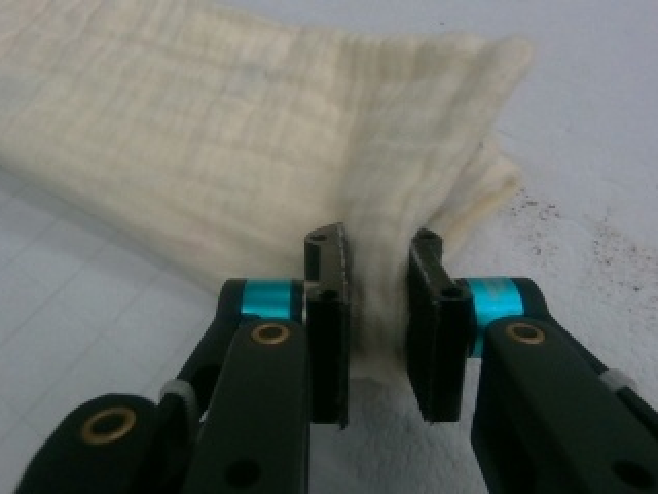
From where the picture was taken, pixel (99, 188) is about 5.2 in away.
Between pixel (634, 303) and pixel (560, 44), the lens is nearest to pixel (634, 303).
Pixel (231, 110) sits 5.5 in from the camera.
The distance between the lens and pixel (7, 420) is 4.0 in.
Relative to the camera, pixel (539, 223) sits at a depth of 4.9 in.
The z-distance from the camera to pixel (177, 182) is 4.8 in.
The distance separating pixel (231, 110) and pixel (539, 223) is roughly 3.8 in.
